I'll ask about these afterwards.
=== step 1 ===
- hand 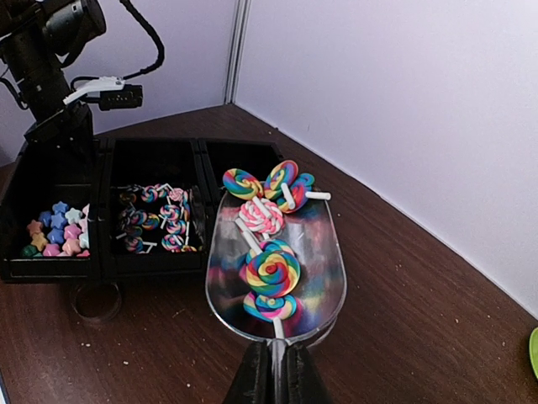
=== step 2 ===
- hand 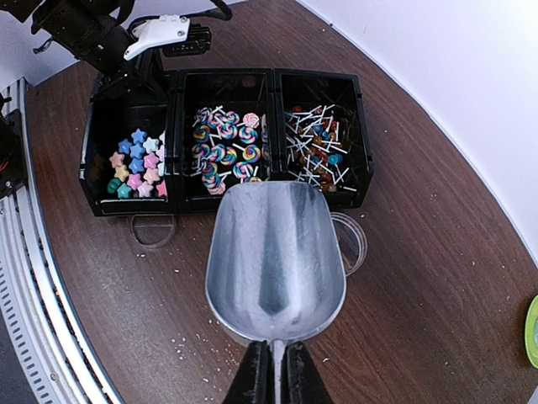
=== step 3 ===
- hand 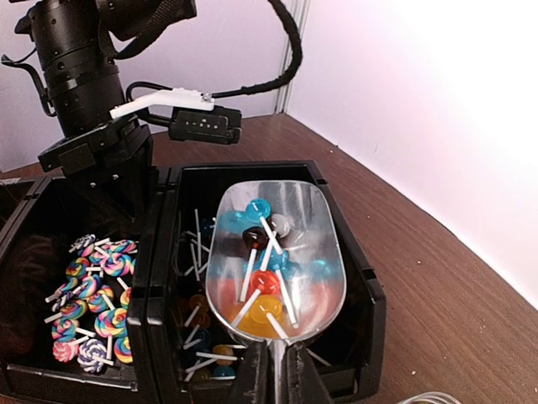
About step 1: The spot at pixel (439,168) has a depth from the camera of 484 mm.
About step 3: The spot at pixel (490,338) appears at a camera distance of 283 mm.
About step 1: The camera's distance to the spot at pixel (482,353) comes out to 314 mm.
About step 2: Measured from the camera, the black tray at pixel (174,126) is 325 mm away.
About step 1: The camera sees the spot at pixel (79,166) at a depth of 321 mm.
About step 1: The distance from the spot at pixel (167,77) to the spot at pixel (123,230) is 529 mm.
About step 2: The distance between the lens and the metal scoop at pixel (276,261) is 133 mm.
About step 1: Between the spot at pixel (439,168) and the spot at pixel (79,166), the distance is 604 mm.
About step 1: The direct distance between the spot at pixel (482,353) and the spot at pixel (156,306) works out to 476 mm.
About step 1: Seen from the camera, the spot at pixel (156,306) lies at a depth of 308 mm.
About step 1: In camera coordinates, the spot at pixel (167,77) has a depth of 674 mm.
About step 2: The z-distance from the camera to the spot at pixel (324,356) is 317 mm.
